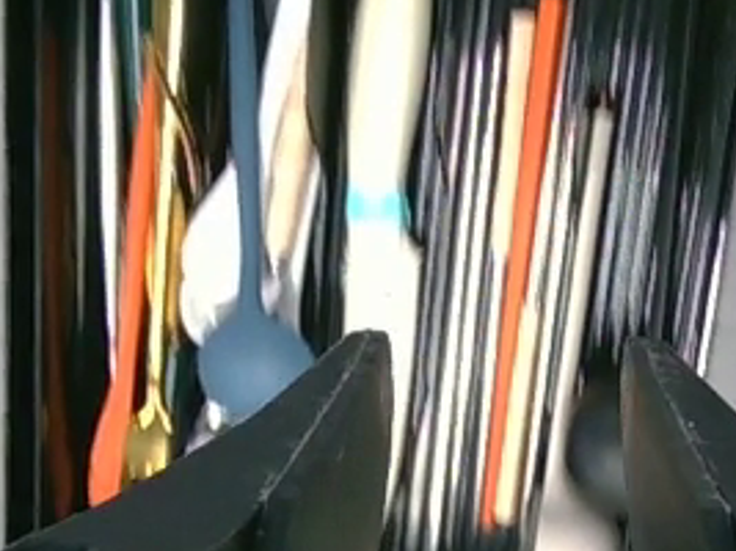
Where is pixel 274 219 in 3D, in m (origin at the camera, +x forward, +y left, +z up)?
(0.358, 0.029, 0.019)

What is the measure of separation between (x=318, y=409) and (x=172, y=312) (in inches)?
10.87

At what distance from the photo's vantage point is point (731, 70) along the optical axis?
0.290m

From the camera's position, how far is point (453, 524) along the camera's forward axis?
38.8 centimetres

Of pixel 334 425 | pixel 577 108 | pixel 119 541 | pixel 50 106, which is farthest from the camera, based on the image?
pixel 50 106

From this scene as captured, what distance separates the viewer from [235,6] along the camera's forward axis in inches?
13.77

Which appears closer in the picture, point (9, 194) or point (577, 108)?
point (577, 108)

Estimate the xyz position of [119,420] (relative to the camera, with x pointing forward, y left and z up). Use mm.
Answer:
(396, 86, -50)

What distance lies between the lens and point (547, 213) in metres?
0.345

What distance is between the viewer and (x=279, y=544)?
0.085 m

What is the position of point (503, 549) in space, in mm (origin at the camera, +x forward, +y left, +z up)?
(383, -48, -97)

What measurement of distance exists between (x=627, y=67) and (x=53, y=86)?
183 mm

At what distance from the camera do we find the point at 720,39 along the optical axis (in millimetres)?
308

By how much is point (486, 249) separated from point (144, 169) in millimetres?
118

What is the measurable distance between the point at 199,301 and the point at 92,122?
0.071 meters

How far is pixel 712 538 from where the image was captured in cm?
8.1

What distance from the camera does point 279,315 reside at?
36.6cm

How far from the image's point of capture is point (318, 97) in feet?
1.154

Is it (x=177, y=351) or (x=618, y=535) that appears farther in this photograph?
(x=177, y=351)

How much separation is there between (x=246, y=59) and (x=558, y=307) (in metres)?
0.129

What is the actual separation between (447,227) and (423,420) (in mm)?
70

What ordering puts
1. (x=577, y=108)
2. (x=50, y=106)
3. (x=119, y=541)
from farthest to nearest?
1. (x=50, y=106)
2. (x=577, y=108)
3. (x=119, y=541)
